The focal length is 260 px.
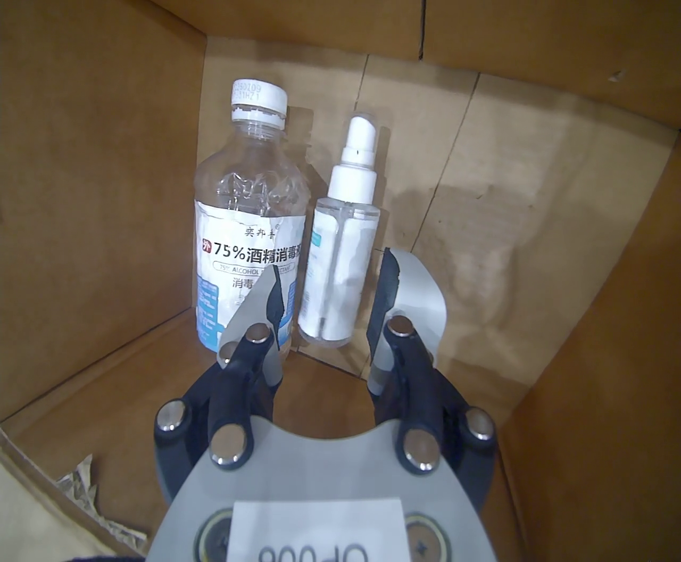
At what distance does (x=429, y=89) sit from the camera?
5.19 inches

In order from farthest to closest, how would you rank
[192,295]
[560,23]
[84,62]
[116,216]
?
[192,295] → [116,216] → [84,62] → [560,23]

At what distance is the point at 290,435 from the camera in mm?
61

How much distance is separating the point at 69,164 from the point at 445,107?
198mm

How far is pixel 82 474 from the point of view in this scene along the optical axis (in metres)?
0.11

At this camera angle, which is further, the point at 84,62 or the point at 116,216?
the point at 116,216

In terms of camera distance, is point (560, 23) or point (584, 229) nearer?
point (560, 23)

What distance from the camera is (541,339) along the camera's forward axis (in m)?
0.15

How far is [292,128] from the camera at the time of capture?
6.40 inches

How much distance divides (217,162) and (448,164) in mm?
127

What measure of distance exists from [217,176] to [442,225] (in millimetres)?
130

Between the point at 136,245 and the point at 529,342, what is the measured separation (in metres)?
0.27

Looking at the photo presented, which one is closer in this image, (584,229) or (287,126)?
(584,229)

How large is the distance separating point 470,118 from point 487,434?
0.15m

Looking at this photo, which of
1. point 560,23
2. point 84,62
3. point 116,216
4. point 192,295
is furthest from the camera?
point 192,295

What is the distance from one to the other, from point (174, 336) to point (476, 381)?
23.4 centimetres

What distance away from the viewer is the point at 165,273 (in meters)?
0.20

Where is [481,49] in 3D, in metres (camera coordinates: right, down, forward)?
(0.067, -0.099, 0.102)

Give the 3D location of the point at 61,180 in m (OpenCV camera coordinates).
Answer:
(-0.134, -0.048, 0.119)

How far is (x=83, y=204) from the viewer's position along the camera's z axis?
13.3 centimetres

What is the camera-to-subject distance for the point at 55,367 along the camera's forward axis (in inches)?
5.56

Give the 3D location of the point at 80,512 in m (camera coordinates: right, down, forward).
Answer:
(-0.110, 0.105, 0.099)

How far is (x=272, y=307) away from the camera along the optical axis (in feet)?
0.34
